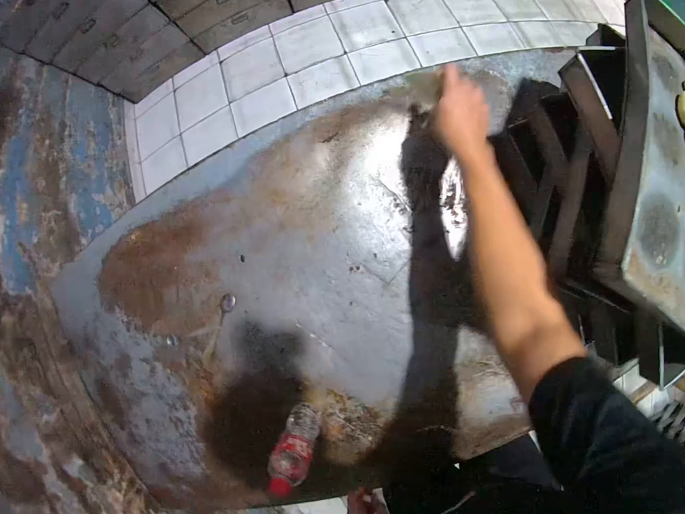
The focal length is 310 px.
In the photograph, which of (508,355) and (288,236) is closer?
(508,355)

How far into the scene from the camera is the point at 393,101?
0.53 metres

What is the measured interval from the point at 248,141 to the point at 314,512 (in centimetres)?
184.6

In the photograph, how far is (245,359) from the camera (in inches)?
22.61

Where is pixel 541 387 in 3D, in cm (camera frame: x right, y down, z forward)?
(16.9, 11.3, 21.3)

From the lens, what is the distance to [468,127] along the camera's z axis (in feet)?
1.18

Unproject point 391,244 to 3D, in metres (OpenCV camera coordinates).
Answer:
(0.084, -0.022, 0.535)

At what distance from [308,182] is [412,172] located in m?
0.18

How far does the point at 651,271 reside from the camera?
218 mm

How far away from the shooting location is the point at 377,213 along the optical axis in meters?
0.54

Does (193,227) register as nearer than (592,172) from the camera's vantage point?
No

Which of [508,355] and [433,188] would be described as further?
[433,188]

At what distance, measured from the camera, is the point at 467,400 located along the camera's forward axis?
53.3 centimetres

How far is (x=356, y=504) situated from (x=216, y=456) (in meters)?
0.37

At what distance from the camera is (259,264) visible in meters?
0.56

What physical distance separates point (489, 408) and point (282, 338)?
0.43m

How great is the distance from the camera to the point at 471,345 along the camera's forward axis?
531 millimetres

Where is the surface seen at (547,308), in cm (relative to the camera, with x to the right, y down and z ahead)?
(20.4, 5.0, 26.2)

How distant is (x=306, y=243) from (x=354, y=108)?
0.27m

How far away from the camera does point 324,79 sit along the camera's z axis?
4.101 feet

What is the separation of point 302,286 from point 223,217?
0.20 m
